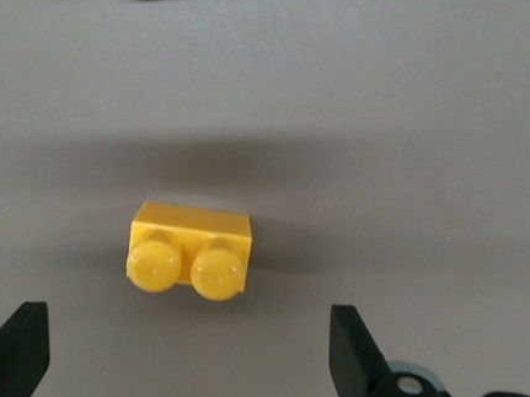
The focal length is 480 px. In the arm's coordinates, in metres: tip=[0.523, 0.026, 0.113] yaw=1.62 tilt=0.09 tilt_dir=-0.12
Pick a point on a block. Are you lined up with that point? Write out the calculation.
Block: pixel (194, 246)
Spot straight below the gripper: (204, 222)
Offset right in the picture ≈ -0.005 m
Offset up in the picture ≈ -0.010 m
Picture right, in the arm's axes = (cos(yaw), sin(yaw)) = (cos(1.62), sin(1.62)) = (-0.049, 0.999)
Picture up, in the arm's axes = (-sin(yaw), cos(yaw)) = (-0.999, -0.049)
Move = offset right × picture right + offset up × picture up = -0.005 × (-0.049, 0.999) + (-0.010) × (-0.999, -0.049) = (0.010, -0.005) m
Goal = tip + move = (0.523, 0.026) + (0.010, -0.005) = (0.533, 0.021) m
Distance to move = √(0.010² + (-0.005)²) = 0.011 m
Lined up (within 0.02 m)? 0.011 < 0.02, so yes
